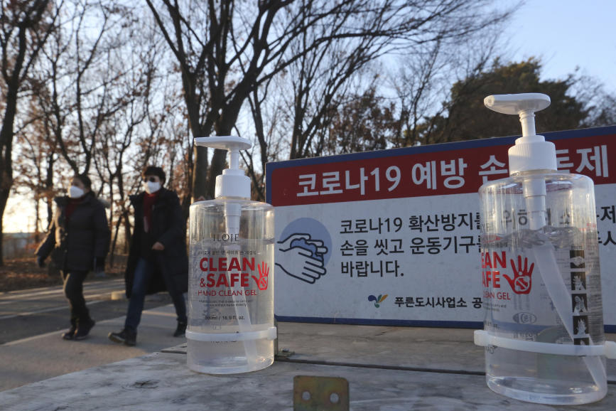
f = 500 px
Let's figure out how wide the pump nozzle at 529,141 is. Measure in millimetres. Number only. 40
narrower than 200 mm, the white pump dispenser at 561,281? yep
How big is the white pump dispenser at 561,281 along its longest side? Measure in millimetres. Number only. 201
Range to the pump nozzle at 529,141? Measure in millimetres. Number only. 335
